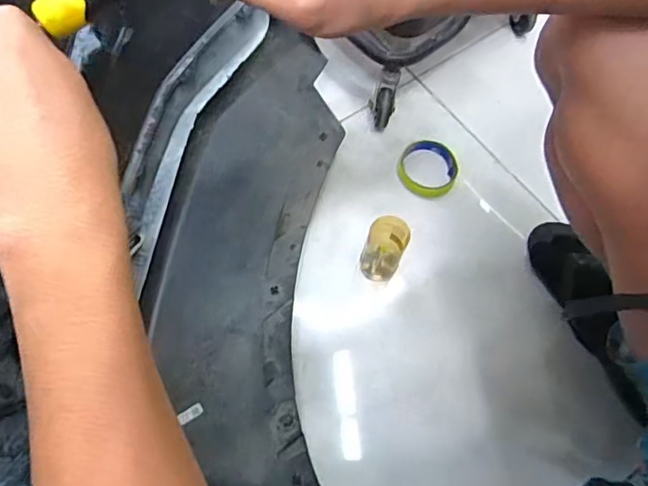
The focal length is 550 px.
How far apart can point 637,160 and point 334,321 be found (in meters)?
0.402

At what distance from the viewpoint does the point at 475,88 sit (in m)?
0.868

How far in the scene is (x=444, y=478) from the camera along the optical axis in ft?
2.059

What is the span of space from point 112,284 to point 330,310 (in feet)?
1.646

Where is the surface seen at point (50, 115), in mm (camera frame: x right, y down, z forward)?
(-122, -57, 243)

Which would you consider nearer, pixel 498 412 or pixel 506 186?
pixel 498 412

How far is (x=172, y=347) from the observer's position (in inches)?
26.05

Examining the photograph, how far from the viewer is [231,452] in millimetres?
618

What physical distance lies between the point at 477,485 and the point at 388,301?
24.0 centimetres

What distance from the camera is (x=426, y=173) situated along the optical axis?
808 millimetres

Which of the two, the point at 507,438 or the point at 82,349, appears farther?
the point at 507,438

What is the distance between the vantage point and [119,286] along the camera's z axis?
0.238 metres

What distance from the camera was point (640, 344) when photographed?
0.501m

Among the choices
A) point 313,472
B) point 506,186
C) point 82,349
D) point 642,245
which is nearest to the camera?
point 82,349

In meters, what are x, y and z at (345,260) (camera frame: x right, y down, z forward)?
(0.029, 0.024, 0.759)

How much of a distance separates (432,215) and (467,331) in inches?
7.01

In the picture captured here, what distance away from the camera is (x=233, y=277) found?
0.700 metres

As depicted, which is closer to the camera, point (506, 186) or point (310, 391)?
point (310, 391)

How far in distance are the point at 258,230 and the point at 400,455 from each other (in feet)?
1.064

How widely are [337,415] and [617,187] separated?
39.4cm

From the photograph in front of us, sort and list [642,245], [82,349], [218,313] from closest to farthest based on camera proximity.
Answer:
[82,349] < [642,245] < [218,313]

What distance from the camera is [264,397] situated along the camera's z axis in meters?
0.644

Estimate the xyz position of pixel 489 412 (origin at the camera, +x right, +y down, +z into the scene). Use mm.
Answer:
(199, 204, 672)
